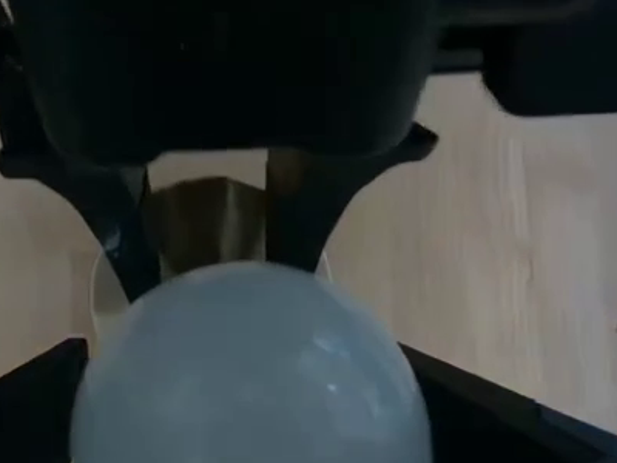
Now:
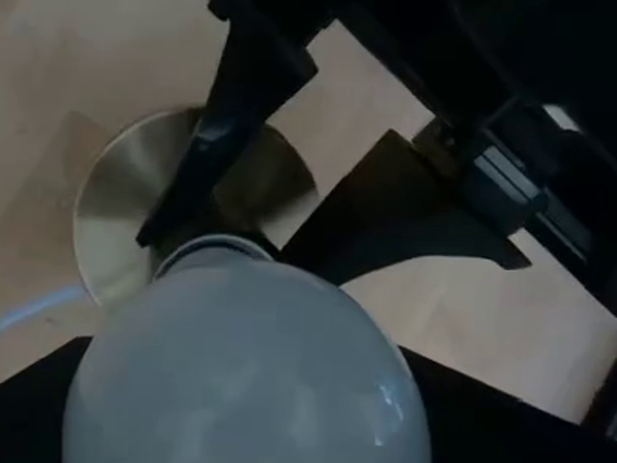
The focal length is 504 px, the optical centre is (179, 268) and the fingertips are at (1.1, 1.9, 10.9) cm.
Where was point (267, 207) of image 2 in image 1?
[253, 236]
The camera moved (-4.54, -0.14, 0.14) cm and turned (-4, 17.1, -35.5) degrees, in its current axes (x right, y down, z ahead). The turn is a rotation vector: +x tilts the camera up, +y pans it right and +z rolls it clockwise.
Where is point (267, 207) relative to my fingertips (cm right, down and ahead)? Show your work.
Same point in image 1: (253, 236)
Lens distortion: small
Without the rotation = (253, 236) rotated by (4, -17.1, 35.5) degrees = (127, 206)
Shift in x = 127 - 267 = -140 px
Pixels from centre = 127 - 179 = -52 px
Depth = (focal length * move right - pixels from centre * move ahead) / shift = (504 * (-4.54) - (-52) * 0.14) / (-140) = (-2288.16 - (-7.28)) / (-140) = -2280.88 / (-140) = 16.3 cm
Right of the camera = (x - centre x) * depth / focal length = (267 - 179) * 16.3 / 504 = 2.8 cm
Down from the camera = (y - centre y) * depth / focal length = (207 - 268) * 16.3 / 504 = -2.0 cm
From the fingertips = (right, down, depth) - fingertips = (2.8, -2.0, 16.3) - (1.1, 1.9, 10.9) = (1.7, -3.9, 5.4) cm
Between the fingers? no
